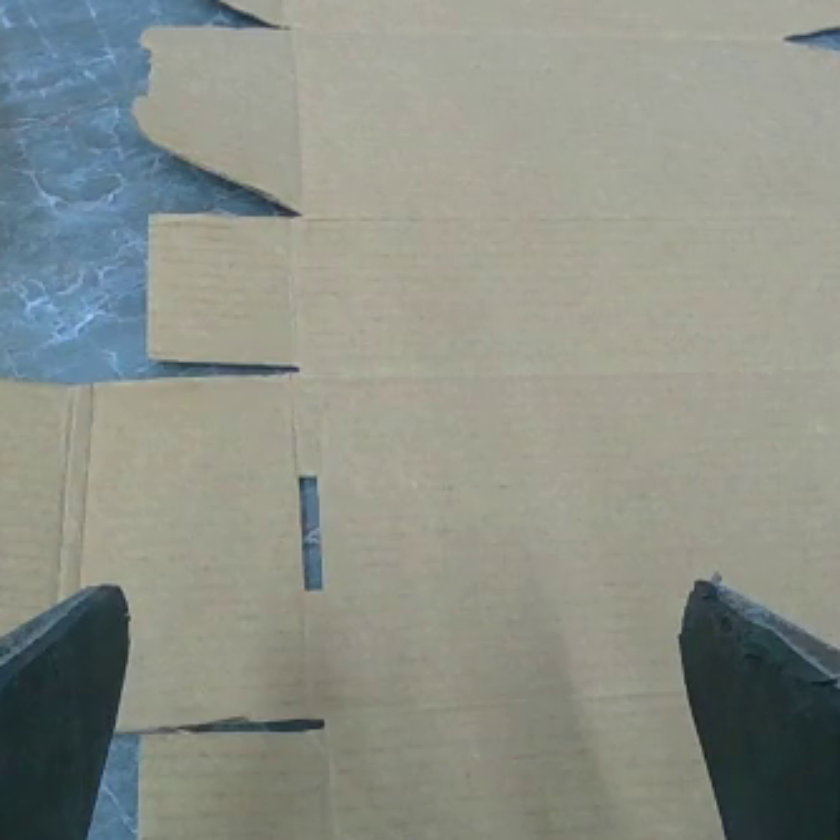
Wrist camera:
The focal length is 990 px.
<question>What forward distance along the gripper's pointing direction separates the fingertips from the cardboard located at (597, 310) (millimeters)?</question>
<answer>I'd say 131 mm.</answer>
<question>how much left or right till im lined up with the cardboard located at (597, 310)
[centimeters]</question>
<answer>5.4 cm to the right, roughly.</answer>
